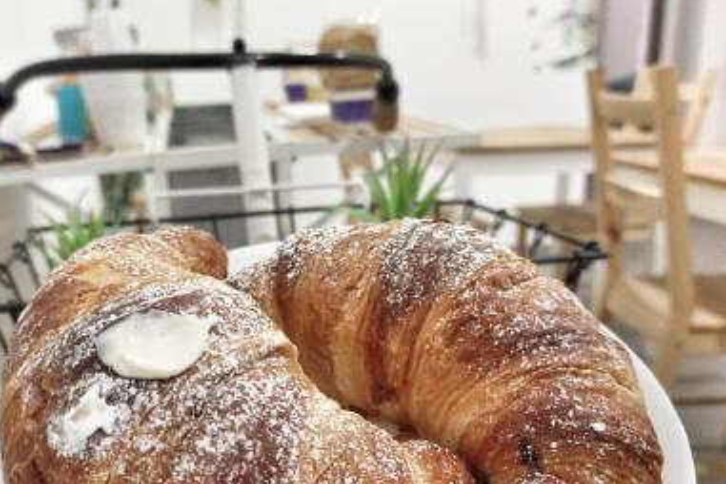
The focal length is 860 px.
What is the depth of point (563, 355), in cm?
62.3
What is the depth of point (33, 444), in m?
0.60
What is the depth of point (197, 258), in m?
0.74
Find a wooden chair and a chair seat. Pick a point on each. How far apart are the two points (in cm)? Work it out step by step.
Wooden chair: at (587, 210), depth ≈ 224.4 cm
Chair seat: at (580, 220), depth ≈ 214.2 cm
Gap in the image plane ≈ 6.2 cm
Depth gap = 224.4 − 214.2 = 10.2 cm
Total distance = √(gap in the image plane² + depth gap²) = √(6.2² + 10.2²) = 11.9 cm
